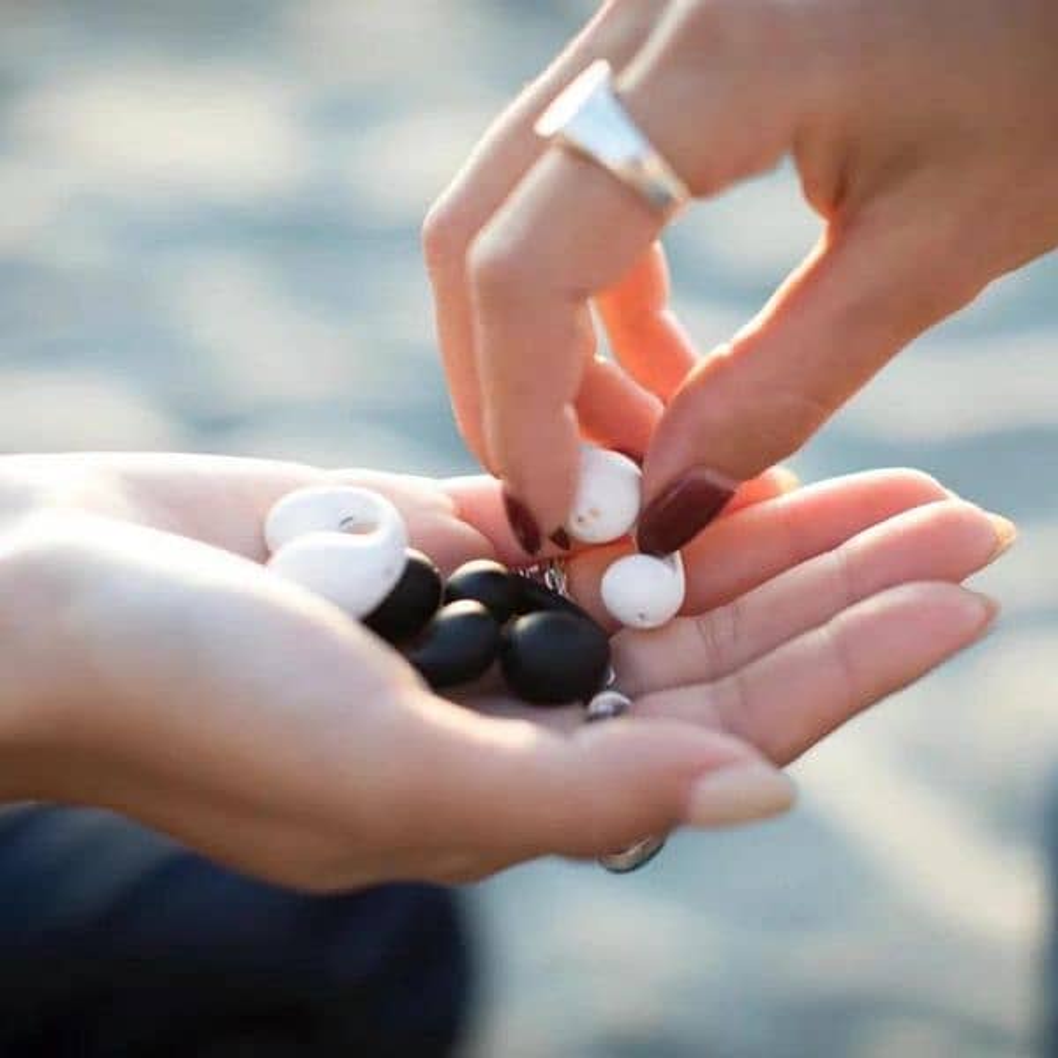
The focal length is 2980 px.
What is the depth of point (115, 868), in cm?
44.8
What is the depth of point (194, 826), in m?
0.409
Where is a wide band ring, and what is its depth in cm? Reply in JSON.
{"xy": [610, 138], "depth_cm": 39.9}
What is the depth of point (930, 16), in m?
0.412
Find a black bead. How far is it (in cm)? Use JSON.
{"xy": [554, 658], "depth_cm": 42.0}
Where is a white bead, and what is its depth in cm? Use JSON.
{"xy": [334, 515], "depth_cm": 44.5}
